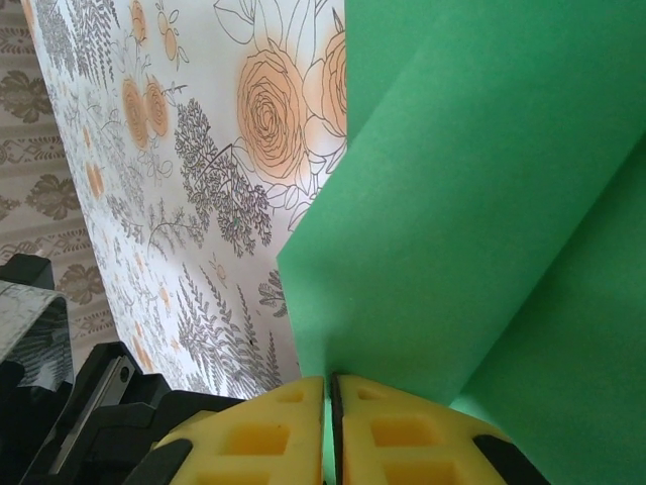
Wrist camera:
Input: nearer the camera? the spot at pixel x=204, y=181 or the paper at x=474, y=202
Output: The paper at x=474, y=202.
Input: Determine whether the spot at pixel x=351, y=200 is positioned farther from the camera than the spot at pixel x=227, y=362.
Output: No.
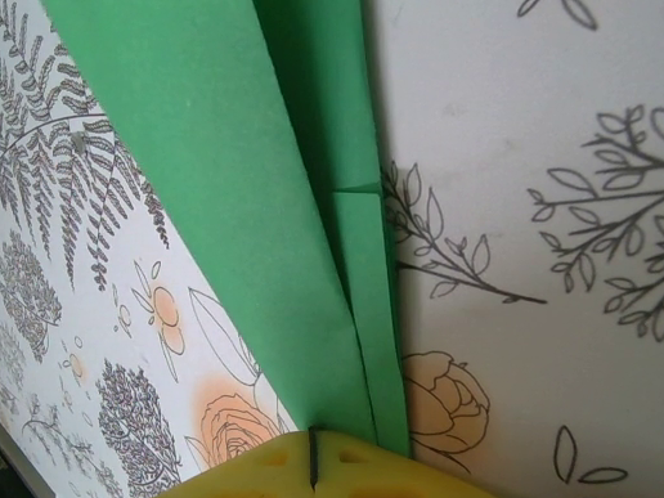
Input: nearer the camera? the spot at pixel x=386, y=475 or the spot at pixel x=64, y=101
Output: The spot at pixel x=386, y=475.
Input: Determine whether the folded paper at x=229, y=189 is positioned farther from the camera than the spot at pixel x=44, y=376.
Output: No.
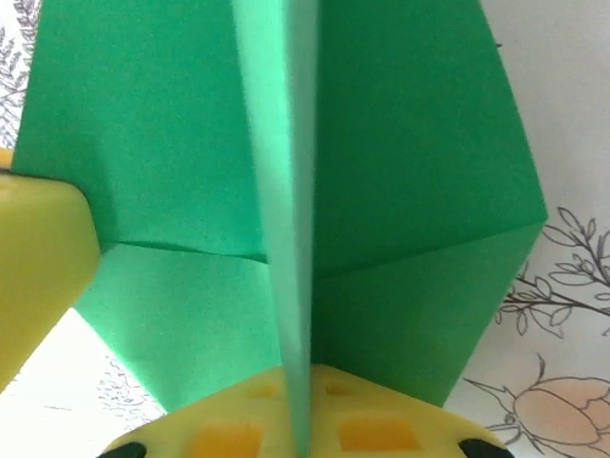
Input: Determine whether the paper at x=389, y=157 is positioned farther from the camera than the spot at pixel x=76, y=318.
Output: No.
